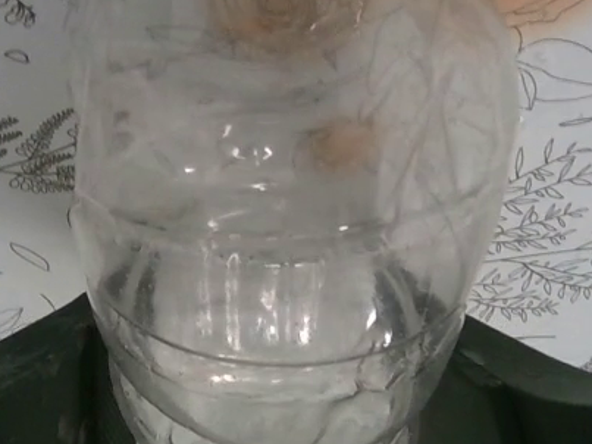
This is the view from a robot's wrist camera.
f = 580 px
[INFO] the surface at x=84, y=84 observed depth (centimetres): 10.7
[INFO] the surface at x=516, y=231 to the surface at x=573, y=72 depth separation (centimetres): 3.7
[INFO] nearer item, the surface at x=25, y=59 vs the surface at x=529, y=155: surface at x=25, y=59
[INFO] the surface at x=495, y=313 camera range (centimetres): 18.7
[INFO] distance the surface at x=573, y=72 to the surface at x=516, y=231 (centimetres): 4.9
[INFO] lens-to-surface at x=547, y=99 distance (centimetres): 12.5
